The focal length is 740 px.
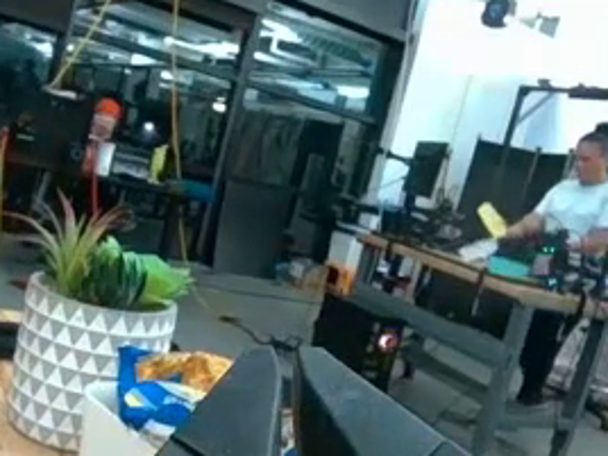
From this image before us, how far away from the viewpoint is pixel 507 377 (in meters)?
3.580

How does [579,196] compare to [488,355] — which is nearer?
[488,355]

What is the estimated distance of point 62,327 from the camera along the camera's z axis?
56.8 cm

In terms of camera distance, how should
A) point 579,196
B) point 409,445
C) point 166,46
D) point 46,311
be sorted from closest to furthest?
1. point 409,445
2. point 46,311
3. point 579,196
4. point 166,46

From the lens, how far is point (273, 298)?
5.738 meters

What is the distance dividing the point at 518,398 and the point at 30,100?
140.88 inches

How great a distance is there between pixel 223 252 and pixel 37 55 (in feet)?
6.519

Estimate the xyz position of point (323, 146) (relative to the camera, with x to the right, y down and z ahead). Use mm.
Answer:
(136, -650, 6002)

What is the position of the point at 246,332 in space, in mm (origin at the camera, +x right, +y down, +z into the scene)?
(-380, 670, 4696)

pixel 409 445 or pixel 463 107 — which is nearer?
pixel 409 445

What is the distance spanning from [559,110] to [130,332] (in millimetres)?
4707

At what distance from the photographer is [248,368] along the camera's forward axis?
0.094m

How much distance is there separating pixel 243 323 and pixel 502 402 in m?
1.849

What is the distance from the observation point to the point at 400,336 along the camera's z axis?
13.476 feet

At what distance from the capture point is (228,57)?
5.556 meters

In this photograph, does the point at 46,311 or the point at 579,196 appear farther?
the point at 579,196

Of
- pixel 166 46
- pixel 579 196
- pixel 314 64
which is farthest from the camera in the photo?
pixel 314 64

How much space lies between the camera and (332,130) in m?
6.019

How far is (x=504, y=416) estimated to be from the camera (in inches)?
153.26

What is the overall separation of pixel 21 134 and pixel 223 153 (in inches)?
59.88

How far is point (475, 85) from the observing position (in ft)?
19.485

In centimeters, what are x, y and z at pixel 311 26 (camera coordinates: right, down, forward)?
(4.4, -156.1, 582.4)

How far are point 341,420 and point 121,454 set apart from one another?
0.422 metres
